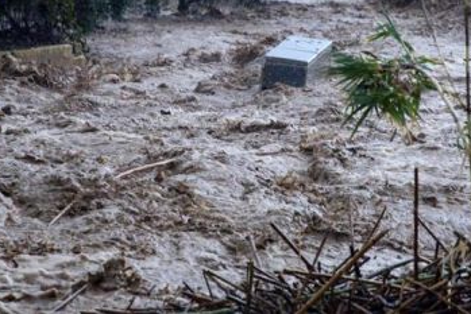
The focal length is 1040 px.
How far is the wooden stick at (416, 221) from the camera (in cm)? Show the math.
Opposite edges: (415, 167), (415, 274)
True span ~ 36.4 cm
Span in pixels = 274 - 167 = 107 px
Distance = focal length * true span / span in pixels = 1040 * 36.4 / 107 = 353.8 cm
